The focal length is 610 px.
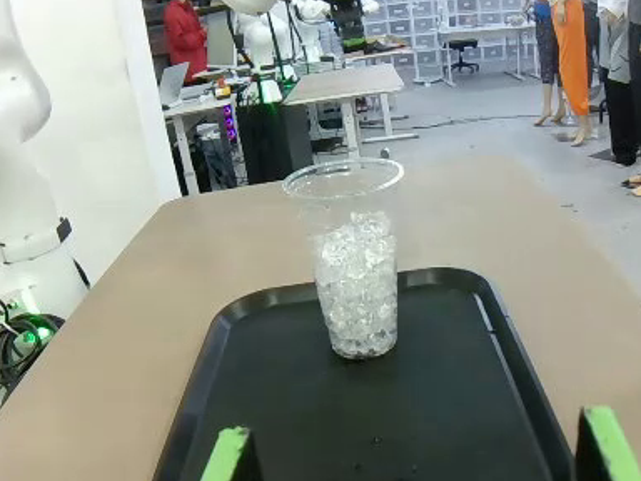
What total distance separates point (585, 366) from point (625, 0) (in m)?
3.66

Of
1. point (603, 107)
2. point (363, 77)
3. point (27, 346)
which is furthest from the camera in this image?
point (603, 107)

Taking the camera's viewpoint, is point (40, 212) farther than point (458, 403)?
Yes

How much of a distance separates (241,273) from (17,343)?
384 millimetres

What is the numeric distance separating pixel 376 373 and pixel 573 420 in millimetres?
152

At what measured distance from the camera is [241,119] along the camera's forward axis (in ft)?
10.27

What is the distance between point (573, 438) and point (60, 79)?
6.329 ft

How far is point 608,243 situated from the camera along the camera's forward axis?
8.645ft

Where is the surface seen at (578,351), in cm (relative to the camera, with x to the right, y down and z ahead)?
(19.1, 8.3, 42.0)

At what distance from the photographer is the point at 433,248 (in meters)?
0.66

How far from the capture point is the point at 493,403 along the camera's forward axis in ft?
1.27

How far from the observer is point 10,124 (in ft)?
2.52

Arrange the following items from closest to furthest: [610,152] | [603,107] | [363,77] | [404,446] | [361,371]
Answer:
[404,446], [361,371], [363,77], [610,152], [603,107]

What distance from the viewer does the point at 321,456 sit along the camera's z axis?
1.227 feet

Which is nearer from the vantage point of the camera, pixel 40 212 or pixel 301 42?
pixel 40 212

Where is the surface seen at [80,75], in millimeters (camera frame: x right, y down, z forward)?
(-790, -535, 1846)

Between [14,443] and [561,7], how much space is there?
15.059ft

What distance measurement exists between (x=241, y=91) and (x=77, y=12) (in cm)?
152.7

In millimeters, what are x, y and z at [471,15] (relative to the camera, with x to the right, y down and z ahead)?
(1478, -2238, 5644)

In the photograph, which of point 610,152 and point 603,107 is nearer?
point 610,152

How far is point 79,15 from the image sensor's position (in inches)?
69.60

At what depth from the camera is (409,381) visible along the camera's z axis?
0.43 meters

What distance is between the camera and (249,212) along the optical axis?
2.949ft
